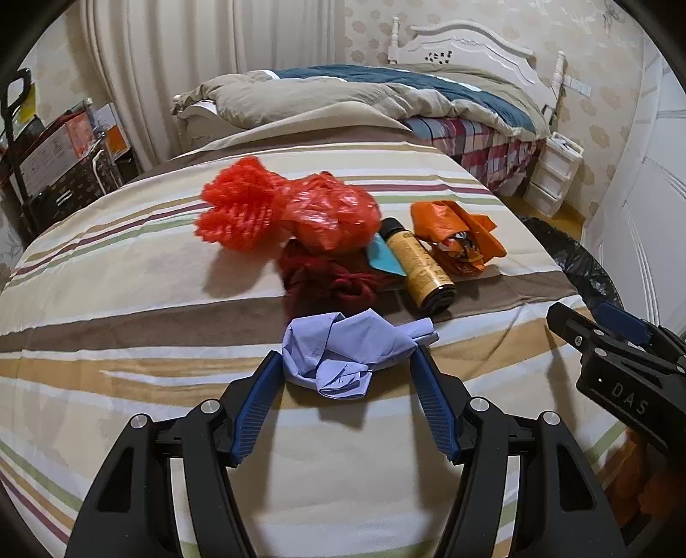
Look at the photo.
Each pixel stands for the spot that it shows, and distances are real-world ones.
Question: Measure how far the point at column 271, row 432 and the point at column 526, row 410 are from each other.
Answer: 13.1 centimeters

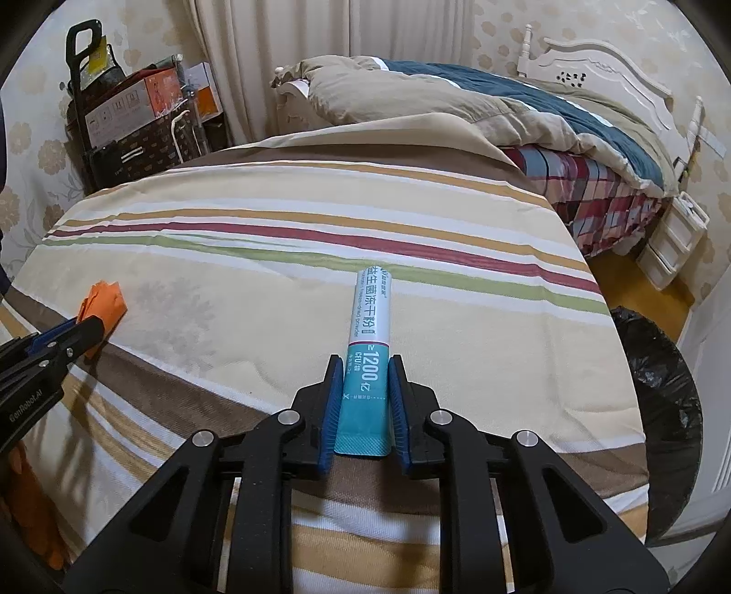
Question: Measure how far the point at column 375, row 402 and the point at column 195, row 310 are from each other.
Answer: 11.9 centimeters

